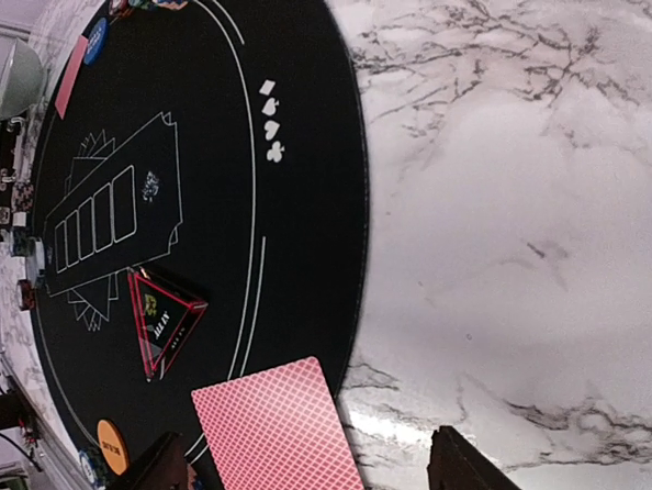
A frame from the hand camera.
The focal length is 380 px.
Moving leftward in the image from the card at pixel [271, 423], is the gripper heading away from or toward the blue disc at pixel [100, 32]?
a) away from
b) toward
b
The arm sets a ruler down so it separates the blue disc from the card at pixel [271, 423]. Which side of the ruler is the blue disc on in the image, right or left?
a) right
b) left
b
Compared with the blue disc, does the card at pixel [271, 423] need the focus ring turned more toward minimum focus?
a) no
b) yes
b
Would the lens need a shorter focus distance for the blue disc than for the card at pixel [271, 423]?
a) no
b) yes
a
